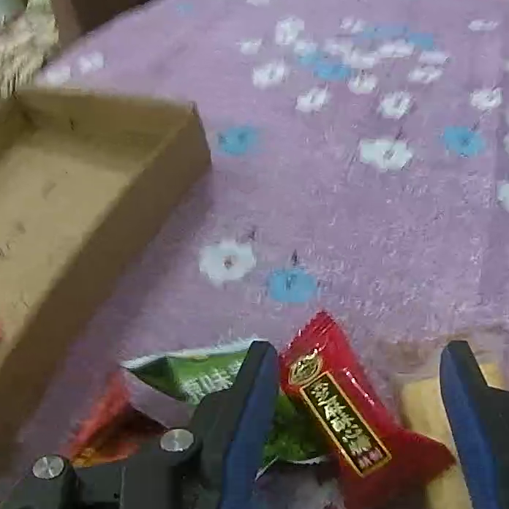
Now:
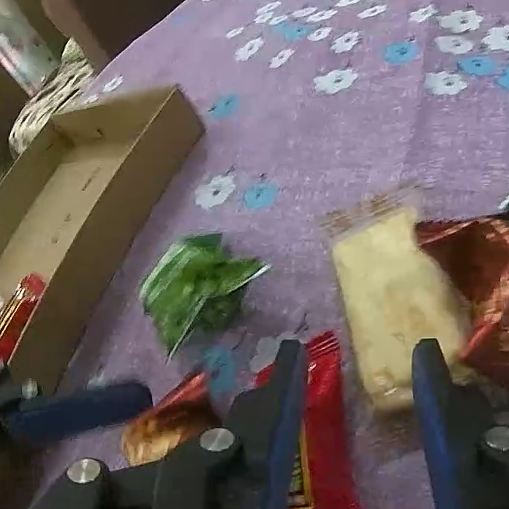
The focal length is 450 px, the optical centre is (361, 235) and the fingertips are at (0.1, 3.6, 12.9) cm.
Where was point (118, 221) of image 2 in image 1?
[102, 269]
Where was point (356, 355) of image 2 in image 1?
out of view
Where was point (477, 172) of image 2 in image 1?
out of view
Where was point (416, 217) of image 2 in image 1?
[503, 371]
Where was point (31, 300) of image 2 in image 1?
out of view
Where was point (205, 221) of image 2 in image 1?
[215, 299]
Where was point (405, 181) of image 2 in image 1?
[479, 315]
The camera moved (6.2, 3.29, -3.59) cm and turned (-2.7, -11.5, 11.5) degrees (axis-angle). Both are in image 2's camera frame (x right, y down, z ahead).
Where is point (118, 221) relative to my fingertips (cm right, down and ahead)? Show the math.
Same point in image 1: (102, 269)
Lens distortion: significant, but it mostly cancels in the depth
Without the rotation = (102, 269) rotated by (2.7, 11.5, -11.5) degrees = (220, 284)
Disparity in x = 220 - 118 = 102 px
Pixels from centre = 220 - 361 = -141 px
Depth = (focal length * move right - pixels from centre * move ahead) / disparity = (450 * 6.2 - (-141) * (-3.59)) / 102 = (2790 - 506.19) / 102 = 2283.81 / 102 = 22.4 cm
Right of the camera ≈ -13.5 cm
Down from the camera ≈ -0.7 cm
From the fingertips = (right, down, depth) - fingertips = (-13.5, -0.7, 22.4) - (0.1, 3.6, 12.9) = (-13.6, -4.3, 9.5) cm
Would the fingertips close on that exact spot? no
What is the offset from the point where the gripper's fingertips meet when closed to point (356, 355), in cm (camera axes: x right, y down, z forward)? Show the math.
Same point in image 1: out of view, so can't triangulate
Depth by eye ≈ 14.2 cm
Right of the camera = (x - centre x) * depth / focal length = (356 - 361) * 14.2 / 450 = -0.2 cm
Down from the camera = (y - centre y) * depth / focal length = (355 - 235) * 14.2 / 450 = 3.8 cm
From the fingertips = (right, down, depth) - fingertips = (-0.2, 3.8, 14.2) - (0.1, 3.6, 12.9) = (-0.3, 0.2, 1.3) cm
Would the fingertips close on that exact spot? maybe
